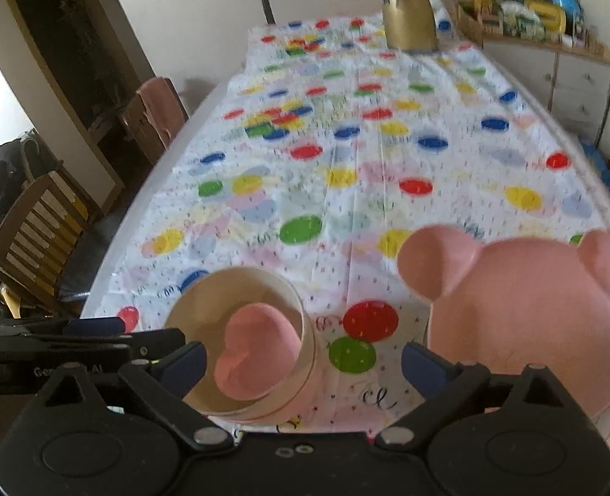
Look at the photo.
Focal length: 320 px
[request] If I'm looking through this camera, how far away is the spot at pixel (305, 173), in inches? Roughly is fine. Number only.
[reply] 17
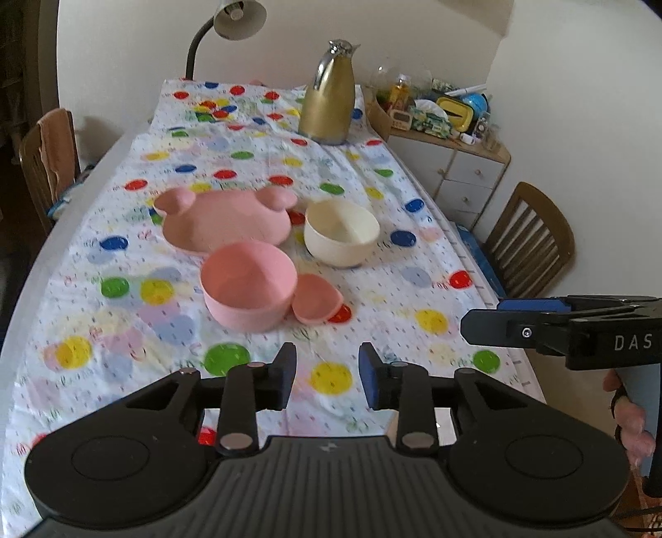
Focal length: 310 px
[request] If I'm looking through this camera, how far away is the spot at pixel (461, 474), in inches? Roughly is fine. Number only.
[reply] 2
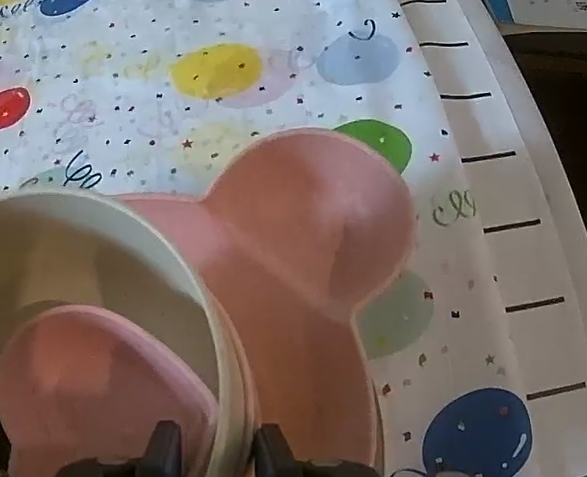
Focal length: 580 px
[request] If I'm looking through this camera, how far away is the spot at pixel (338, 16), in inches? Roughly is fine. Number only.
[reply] 13
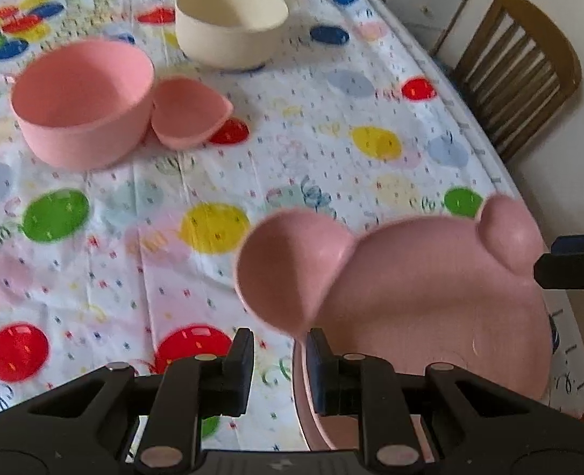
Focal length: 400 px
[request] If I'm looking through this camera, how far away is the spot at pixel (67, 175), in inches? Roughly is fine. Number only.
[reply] 11
